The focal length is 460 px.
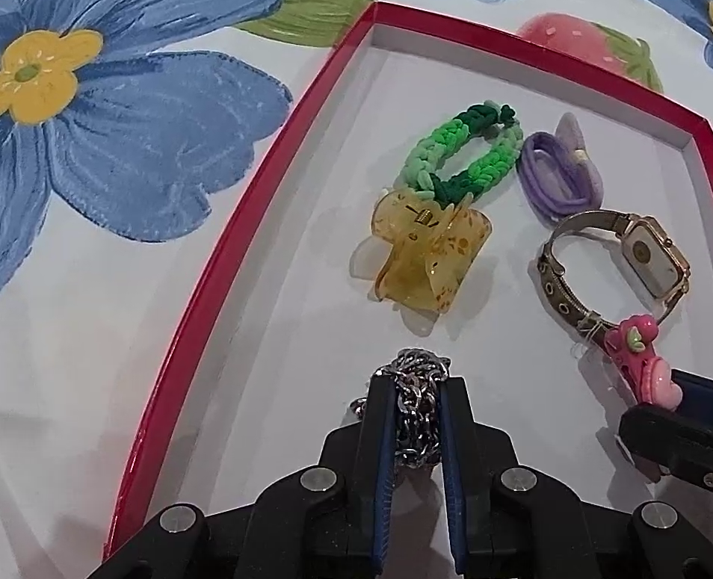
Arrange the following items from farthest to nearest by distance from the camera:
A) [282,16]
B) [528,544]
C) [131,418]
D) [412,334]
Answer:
[282,16] → [412,334] → [131,418] → [528,544]

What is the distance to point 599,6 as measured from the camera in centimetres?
26.7

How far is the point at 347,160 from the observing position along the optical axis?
184 millimetres

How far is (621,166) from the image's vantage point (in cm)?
20.7

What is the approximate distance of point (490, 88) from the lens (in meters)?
0.224

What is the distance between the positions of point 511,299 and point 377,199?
2.51 inches

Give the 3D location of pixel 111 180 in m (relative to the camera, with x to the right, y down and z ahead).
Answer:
(-0.094, -0.040, 0.155)

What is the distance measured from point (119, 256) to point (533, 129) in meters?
0.195

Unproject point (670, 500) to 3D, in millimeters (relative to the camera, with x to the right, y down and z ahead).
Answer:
(109, 78, 125)

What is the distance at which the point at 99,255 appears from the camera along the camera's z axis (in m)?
0.141

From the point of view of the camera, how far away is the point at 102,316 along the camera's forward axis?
132 millimetres

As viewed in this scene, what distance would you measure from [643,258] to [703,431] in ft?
0.287

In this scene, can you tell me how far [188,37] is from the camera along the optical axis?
0.640 ft

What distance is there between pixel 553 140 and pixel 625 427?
5.10 inches

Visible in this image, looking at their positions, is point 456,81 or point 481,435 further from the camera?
point 456,81

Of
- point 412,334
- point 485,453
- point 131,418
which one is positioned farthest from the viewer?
point 412,334

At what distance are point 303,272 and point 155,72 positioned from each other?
4.88 inches

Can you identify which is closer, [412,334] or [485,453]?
[485,453]

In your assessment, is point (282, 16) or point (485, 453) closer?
point (485, 453)

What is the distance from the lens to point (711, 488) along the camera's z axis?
95 millimetres

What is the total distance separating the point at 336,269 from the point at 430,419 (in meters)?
0.064

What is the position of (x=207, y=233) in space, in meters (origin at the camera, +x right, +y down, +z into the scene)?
(-0.053, -0.019, 0.155)

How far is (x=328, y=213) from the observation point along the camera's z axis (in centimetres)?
17.0
